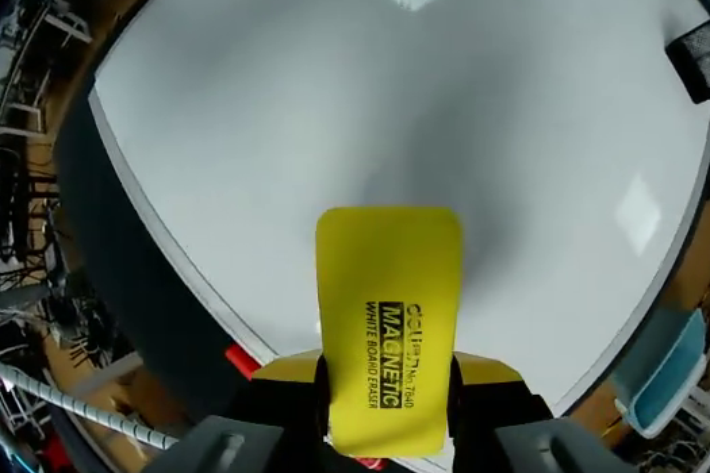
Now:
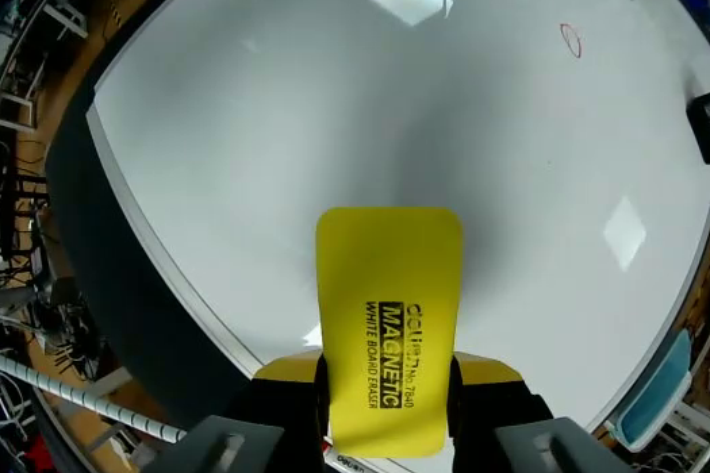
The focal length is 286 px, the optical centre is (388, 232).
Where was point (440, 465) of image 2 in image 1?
hidden
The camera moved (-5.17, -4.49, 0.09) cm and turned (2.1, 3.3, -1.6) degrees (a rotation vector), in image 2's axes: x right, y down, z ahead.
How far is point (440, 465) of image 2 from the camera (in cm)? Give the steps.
Match in image 1: hidden, so can't triangulate
Depth by eye ≈ 15.7 cm
